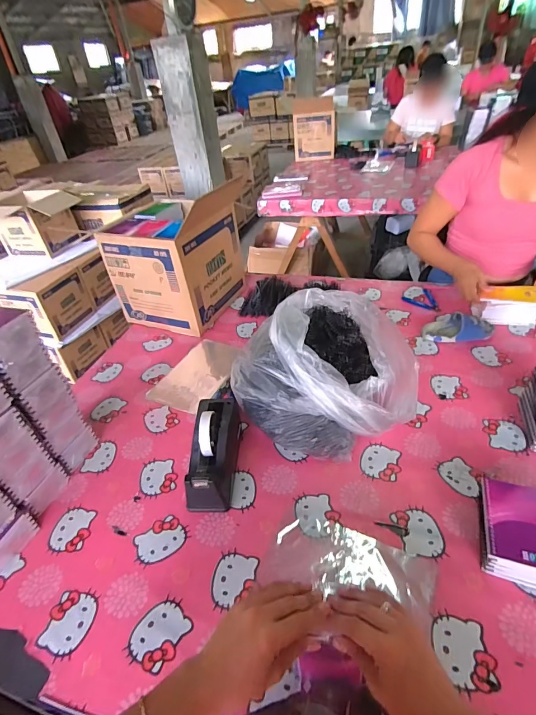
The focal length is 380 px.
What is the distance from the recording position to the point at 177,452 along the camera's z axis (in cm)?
81.8

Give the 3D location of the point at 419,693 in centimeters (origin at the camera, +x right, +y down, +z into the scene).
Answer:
(14.1, 31.2, 35.3)

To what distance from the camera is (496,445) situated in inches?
29.73

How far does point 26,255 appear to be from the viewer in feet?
7.989

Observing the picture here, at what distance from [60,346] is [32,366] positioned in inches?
66.96

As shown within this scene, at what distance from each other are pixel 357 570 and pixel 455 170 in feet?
3.455

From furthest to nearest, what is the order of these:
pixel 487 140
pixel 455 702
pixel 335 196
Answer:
1. pixel 335 196
2. pixel 487 140
3. pixel 455 702

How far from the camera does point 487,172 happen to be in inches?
40.67

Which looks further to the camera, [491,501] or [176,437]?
[176,437]

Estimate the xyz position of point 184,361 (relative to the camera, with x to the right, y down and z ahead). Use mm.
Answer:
(-239, 12, 1086)

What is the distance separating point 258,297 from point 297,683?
3.039 ft

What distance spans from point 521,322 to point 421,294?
0.292m

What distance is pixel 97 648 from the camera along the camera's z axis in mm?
553

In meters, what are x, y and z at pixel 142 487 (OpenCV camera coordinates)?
(-0.248, 0.257, 0.756)

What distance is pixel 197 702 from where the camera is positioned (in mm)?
367

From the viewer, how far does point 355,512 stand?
673 millimetres

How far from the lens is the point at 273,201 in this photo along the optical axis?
225.2 centimetres

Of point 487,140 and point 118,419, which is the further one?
point 487,140

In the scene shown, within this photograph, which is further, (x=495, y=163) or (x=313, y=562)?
(x=495, y=163)

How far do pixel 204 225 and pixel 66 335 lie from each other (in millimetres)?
1537

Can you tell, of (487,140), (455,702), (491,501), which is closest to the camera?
(455,702)

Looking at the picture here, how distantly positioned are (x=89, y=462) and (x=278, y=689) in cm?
55.9

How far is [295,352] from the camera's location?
0.725 metres
